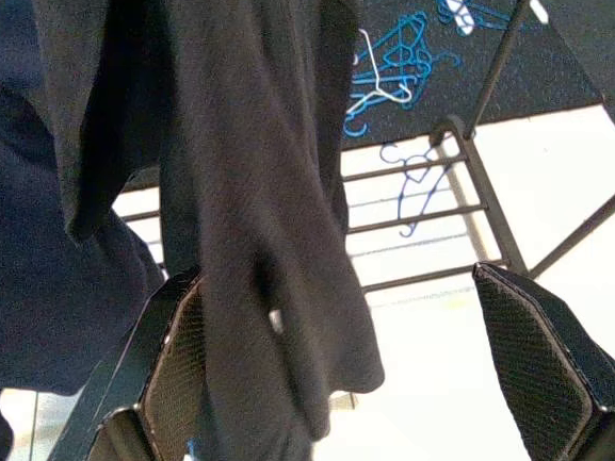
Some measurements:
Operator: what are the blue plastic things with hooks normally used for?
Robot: hanging up clothes
Operator: How much further from the camera does the spot at column 420, row 73 appear to be than the spot at column 612, row 375? Use a full sentence.
Robot: Relative to the spot at column 612, row 375, the spot at column 420, row 73 is further back by 100 cm.
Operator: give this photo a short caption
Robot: dark clothes hanging by a metal rack
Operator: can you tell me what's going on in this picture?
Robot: dark fabric hangs in front of a gripper, with a metal rack behind it and some blue and white hangers lying on the floor.
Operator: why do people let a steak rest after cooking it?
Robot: so it keeps its juices
Operator: How far does the cloth at column 258, row 214 lie from the point of view of this shot? Use a full sentence.
Robot: The picture puts the cloth at column 258, row 214 at a depth of 9 cm.
